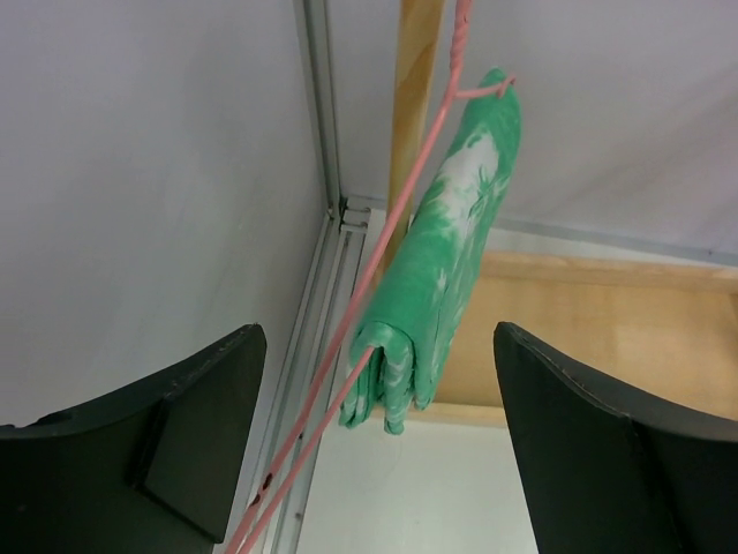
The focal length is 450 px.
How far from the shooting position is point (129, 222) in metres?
0.262

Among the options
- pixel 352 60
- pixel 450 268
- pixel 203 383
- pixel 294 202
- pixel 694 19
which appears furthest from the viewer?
pixel 294 202

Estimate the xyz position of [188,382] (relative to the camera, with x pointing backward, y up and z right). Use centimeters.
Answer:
(-9.4, -2.2, -3.9)

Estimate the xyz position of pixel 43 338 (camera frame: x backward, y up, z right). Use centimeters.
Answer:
(-21.2, -2.9, -15.8)

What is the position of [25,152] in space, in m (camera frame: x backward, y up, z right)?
(-0.186, 0.052, -0.146)

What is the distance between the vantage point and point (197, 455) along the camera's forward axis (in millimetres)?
96

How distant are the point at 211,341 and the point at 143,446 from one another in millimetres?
345

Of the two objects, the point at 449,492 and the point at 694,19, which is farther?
the point at 449,492

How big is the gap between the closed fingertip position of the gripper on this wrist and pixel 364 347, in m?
0.118

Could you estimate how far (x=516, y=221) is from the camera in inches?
29.30

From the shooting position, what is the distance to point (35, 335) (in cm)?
20.7

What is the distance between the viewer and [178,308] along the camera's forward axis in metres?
0.334

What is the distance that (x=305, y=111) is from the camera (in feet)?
1.856

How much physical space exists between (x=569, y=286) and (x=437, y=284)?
0.461 m

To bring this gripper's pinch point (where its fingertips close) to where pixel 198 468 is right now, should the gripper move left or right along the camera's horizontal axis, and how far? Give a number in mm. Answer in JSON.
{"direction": "left", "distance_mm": 39}

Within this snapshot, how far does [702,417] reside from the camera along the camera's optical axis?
7.5 centimetres

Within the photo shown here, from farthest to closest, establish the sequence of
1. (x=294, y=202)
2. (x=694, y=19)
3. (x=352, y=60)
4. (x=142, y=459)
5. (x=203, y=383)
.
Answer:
(x=294, y=202), (x=352, y=60), (x=694, y=19), (x=203, y=383), (x=142, y=459)

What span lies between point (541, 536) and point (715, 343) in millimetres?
695

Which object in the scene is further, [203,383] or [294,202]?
[294,202]

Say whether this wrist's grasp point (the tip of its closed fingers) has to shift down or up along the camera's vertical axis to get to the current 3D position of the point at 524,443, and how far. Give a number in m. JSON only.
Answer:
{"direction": "down", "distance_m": 0.025}

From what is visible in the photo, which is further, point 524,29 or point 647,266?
point 647,266

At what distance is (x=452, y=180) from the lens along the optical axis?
31.5cm

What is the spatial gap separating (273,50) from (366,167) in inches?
11.39

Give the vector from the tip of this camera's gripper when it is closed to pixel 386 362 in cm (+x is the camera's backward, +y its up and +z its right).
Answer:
(-13.1, -3.4, 0.6)

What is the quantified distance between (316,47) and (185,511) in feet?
1.692

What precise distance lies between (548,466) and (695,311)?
2.325ft

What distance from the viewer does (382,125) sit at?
0.621m
